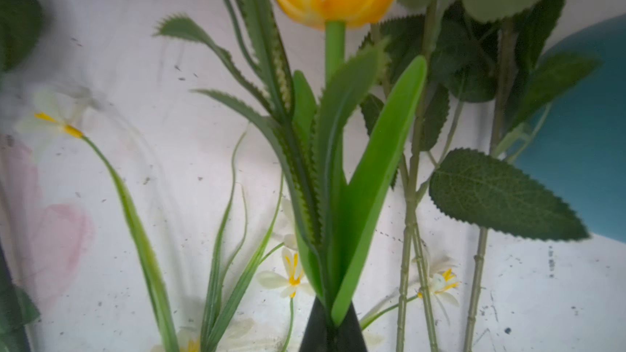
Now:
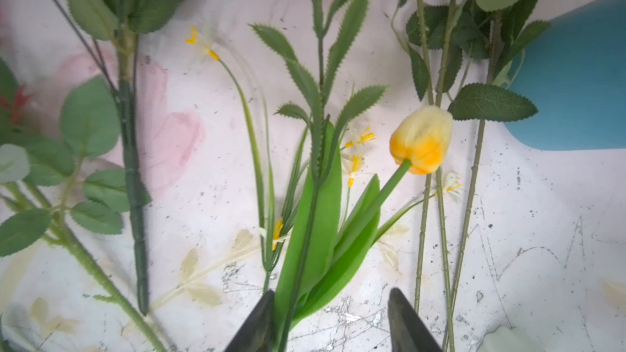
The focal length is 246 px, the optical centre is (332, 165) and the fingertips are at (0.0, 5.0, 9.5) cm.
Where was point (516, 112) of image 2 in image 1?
[543, 222]
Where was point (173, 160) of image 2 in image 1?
[60, 265]
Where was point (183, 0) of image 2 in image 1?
[26, 58]
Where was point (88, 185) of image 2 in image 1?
out of view
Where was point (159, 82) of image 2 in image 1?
[28, 168]
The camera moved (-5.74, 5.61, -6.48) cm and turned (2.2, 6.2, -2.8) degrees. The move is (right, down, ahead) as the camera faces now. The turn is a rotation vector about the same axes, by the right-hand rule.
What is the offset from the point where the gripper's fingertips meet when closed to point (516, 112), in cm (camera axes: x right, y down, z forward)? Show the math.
Match in image 1: (543, 222)
Lens distortion: small
Without the rotation = (543, 222) rotated by (-2.2, -6.2, 2.8) degrees = (499, 236)
Shift in y = 236 - 112 = 124 px
Pixels from centre = 236 - 165 = 71 px
Depth = (focal length * move down - pixels from centre * move ahead) / shift = (246 * 5.61 - 71 * (-6.48)) / 124 = (1380.06 - (-460.08)) / 124 = 1840.14 / 124 = 14.8 cm
Right of the camera ≈ 11.1 cm
Down from the camera ≈ -3.0 cm
From the fingertips = (right, down, depth) - fingertips = (11.1, -3.0, 14.8) - (0.0, 5.0, 9.5) = (11.1, -8.0, 5.3) cm
Between the fingers? no
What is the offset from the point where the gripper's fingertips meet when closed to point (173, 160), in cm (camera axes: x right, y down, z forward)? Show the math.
Match in image 1: (60, 265)
Lens distortion: small
Without the rotation = (60, 265) rotated by (-2.2, -6.2, 2.8) degrees = (-19, 275)
Shift in x = -19 - 173 = -192 px
Pixels from centre = -19 - 332 = -351 px
Depth = (focal length * move right - pixels from centre * move ahead) / shift = (246 * (-5.74) - (-351) * (-6.48)) / (-192) = (-1412.04 - 2274.48) / (-192) = -3686.52 / (-192) = 19.2 cm
Right of the camera = (x - centre x) * depth / focal length = (173 - 332) * 19.2 / 246 = -12.4 cm
Down from the camera = (y - centre y) * depth / focal length = (160 - 165) * 19.2 / 246 = -0.4 cm
From the fingertips = (right, down, depth) - fingertips = (-12.4, -0.4, 19.2) - (0.0, 5.0, 9.5) = (-12.4, -5.4, 9.7) cm
Between the fingers? no
